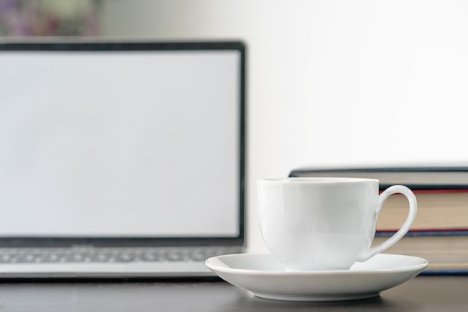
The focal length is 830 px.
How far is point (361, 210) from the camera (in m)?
0.559
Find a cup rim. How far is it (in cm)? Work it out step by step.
Pixel: (318, 180)
Opposite edges: (258, 180), (377, 180)
Span in pixels = 377 - 258 = 119 px
True span ≈ 8.7 cm
Distance from the camera = focal length * true span / span in pixels = 830 * 8.7 / 119 = 60.7 cm
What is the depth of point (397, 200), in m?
0.670
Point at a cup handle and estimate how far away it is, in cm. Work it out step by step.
Pixel: (402, 229)
Opposite edges: (365, 260), (407, 188)
Span in pixels = sqrt((407 - 365)^2 + (260 - 188)^2) = 83 px
True span ≈ 5.7 cm
Distance from the camera = focal length * true span / span in pixels = 830 * 5.7 / 83 = 57.0 cm
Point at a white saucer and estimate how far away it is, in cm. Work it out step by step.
Pixel: (315, 280)
Opposite edges: (207, 265), (425, 267)
Span in pixels = sqrt((425 - 207)^2 + (267 - 265)^2) = 218 px
True span ≈ 13.8 cm
Distance from the camera = focal length * true span / span in pixels = 830 * 13.8 / 218 = 52.5 cm
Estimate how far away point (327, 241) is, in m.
0.556
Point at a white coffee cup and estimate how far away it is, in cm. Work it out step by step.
Pixel: (325, 221)
Opposite edges: (261, 222), (415, 218)
Span in pixels = sqrt((415 - 261)^2 + (222 - 218)^2) = 154 px
True span ≈ 10.3 cm
Distance from the camera = focal length * true span / span in pixels = 830 * 10.3 / 154 = 55.5 cm
